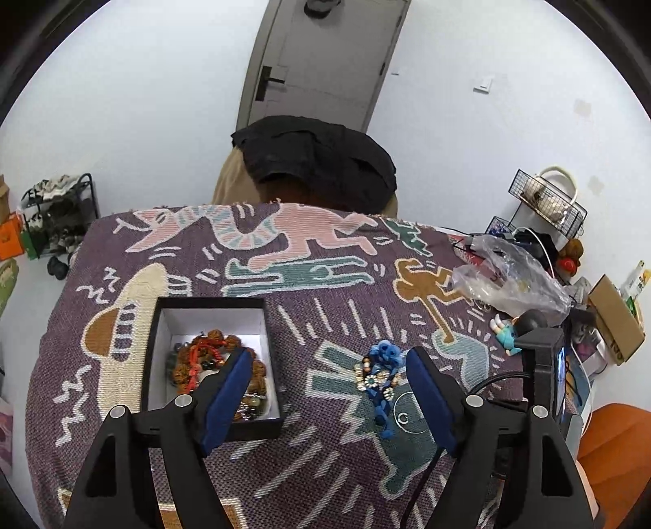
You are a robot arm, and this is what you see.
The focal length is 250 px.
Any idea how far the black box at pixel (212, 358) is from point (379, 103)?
~1816 millimeters
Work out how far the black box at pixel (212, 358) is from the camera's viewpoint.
~194 millimeters
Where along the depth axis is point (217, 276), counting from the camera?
~308 millimeters
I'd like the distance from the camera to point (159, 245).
~319 millimeters
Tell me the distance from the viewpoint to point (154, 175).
~1230 millimeters
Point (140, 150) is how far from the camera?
~1068 millimeters
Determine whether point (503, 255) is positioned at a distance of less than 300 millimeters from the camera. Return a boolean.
false
